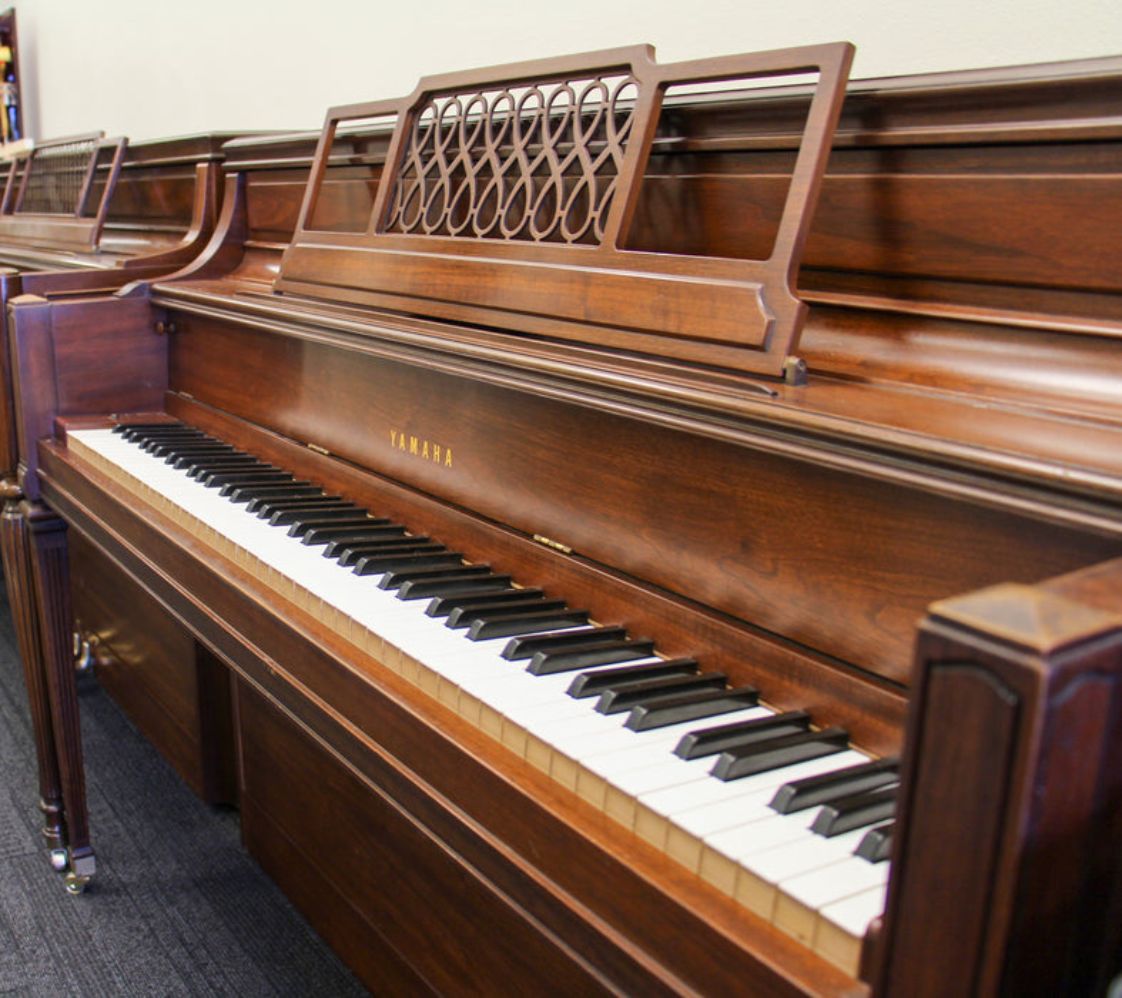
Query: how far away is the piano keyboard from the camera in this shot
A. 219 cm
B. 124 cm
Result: B. 124 cm
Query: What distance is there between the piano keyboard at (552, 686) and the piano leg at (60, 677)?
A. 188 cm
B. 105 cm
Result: B. 105 cm
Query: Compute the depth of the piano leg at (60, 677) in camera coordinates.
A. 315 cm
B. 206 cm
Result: B. 206 cm
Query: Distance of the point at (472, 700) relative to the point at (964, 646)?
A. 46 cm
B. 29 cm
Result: A. 46 cm
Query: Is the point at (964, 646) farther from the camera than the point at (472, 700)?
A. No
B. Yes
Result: A. No
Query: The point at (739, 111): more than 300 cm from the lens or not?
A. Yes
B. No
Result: B. No
